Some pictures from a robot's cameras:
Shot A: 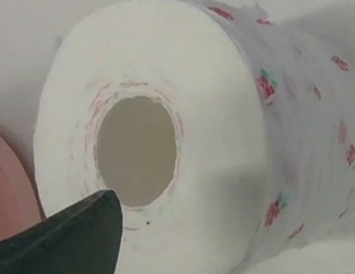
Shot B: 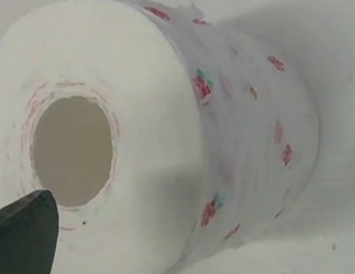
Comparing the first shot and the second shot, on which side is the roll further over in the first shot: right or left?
right
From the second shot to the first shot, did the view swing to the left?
yes
